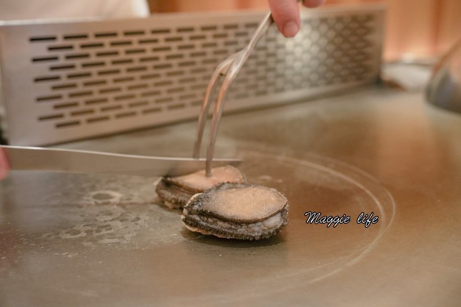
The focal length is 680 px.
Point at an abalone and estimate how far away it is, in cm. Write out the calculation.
Pixel: (237, 211)
Edge pixels: (183, 212), (287, 211)
Size in the image = sqrt((287 - 183)**2 + (212 - 211)**2) = 104 px
Actual size ~ 7.8 cm
Depth = focal length * actual size / size in the image = 680 * 7.8 / 104 = 51.0 cm
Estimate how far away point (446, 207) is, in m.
0.56
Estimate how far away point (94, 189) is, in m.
0.61
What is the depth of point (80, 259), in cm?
47.9
